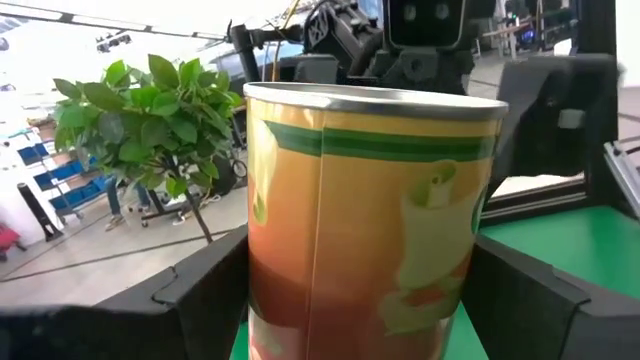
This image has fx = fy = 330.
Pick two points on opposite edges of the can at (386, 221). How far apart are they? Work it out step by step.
True span ≈ 5.7 cm
Edges: (249, 221), (477, 221)
Span in the image = 477 - 249 = 228 px
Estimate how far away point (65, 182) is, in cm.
450.2
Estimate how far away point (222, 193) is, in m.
4.174
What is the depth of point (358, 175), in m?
0.066
